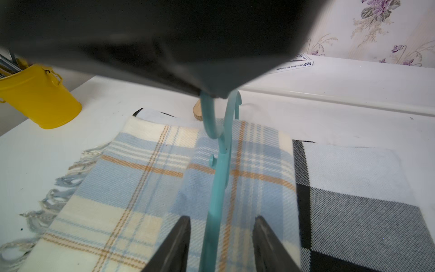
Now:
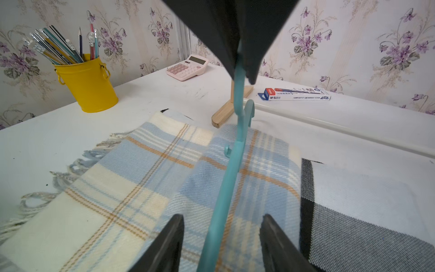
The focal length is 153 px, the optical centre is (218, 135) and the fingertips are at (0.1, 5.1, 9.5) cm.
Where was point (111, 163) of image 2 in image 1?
[90, 191]
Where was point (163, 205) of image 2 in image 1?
[157, 227]
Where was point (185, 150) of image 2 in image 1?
[170, 157]
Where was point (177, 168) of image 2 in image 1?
[166, 180]
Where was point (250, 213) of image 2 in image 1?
[247, 219]
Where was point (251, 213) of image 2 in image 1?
[249, 220]
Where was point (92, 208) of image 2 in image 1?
[80, 249]
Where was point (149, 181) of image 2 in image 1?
[137, 202]
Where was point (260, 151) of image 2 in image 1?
[250, 145]
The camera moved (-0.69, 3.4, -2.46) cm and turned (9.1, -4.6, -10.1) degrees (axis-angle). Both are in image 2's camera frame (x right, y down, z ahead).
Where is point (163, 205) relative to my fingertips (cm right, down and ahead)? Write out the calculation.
Same point in image 1: (157, 227)
Lens distortion: small
Corrected for the turn = (157, 227) rotated by (-9.1, 4.6, 10.1) degrees = (147, 247)
Disparity in y = 247 − 205 = 42 px
Pixels from centre = 247 − 135 = 112 px
Depth = (focal length × move down − pixels from centre × move ahead) / disparity = (153 × 3.4 − 112 × (-2.46)) / 42 = (520.2 − (-275.52)) / 42 = 795.72 / 42 = 18.9 cm
Right of the camera ≈ -7.0 cm
Down from the camera ≈ 8.2 cm
From the fingertips = (right, down, depth) − fingertips = (-7.0, 8.2, 18.9) − (0.1, 5.1, 9.5) = (-7.1, 3.1, 9.4) cm
Between the fingers? no
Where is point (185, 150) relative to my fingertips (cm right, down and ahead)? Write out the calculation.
Same point in image 1: (170, 157)
Lens distortion: small
Corrected for the turn = (170, 157) rotated by (-9.1, 4.6, 10.1) degrees = (177, 174)
Disparity in y = 174 − 150 = 24 px
Pixels from centre = 174 − 135 = 39 px
Depth = (focal length × move down − pixels from centre × move ahead) / disparity = (153 × 3.4 − 39 × (-2.46)) / 24 = (520.2 − (-95.94)) / 24 = 616.14 / 24 = 25.7 cm
Right of the camera ≈ -5.7 cm
Down from the camera ≈ 2.4 cm
From the fingertips = (right, down, depth) − fingertips = (-5.7, 2.4, 25.7) − (0.1, 5.1, 9.5) = (-5.8, -2.7, 16.2) cm
Between the fingers? no
